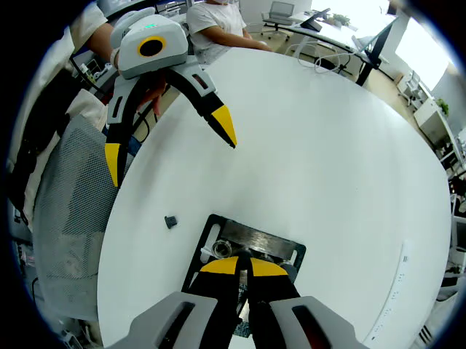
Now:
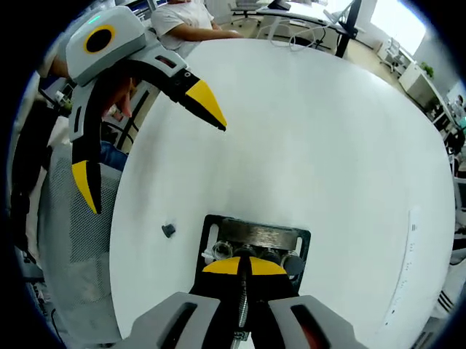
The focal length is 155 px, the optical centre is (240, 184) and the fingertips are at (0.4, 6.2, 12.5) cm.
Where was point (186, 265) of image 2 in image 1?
[182, 257]
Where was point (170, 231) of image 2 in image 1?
[172, 223]
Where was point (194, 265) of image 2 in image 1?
[190, 257]
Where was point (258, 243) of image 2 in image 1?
[257, 247]
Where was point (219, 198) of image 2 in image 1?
[223, 200]
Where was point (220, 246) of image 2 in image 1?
[219, 245]
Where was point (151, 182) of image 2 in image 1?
[159, 173]
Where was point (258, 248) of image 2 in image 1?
[256, 252]
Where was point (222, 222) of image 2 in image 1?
[226, 222]
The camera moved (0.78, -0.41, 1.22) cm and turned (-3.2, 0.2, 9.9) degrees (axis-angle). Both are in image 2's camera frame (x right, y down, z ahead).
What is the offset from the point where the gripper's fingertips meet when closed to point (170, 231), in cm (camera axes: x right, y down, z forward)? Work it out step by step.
In image 1: (172, 223)
Lens distortion: too large to triangulate
Depth: about 18.5 cm
Right of the camera: about -9.4 cm
Down from the camera: about 6.3 cm
Offset = (right, down, depth) - fingertips = (-9.4, 6.3, 18.5) - (0.4, 6.2, 12.5) = (-9.8, 0.1, 6.0) cm
Between the fingers? no
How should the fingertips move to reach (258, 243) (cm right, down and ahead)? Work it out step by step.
In image 1: (257, 247)
Lens distortion: too large to triangulate
Depth: about 13.5 cm
Right of the camera: about 1.6 cm
Down from the camera: about 5.4 cm
Offset = (right, down, depth) - fingertips = (1.6, 5.4, 13.5) - (0.4, 6.2, 12.5) = (1.2, -0.8, 1.0) cm
Between the fingers? maybe
